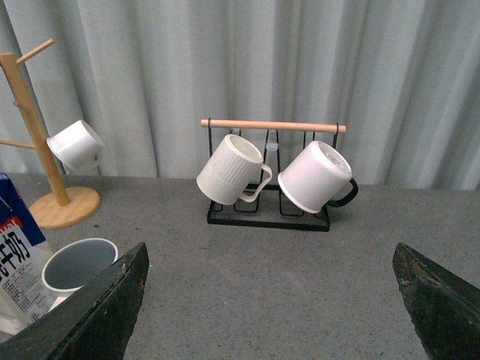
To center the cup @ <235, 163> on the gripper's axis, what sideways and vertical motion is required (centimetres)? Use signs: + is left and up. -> (+1.7, -13.9)
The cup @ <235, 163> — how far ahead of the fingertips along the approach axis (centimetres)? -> 35.0
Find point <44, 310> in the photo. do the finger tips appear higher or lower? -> higher
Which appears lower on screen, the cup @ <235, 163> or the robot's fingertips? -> the robot's fingertips
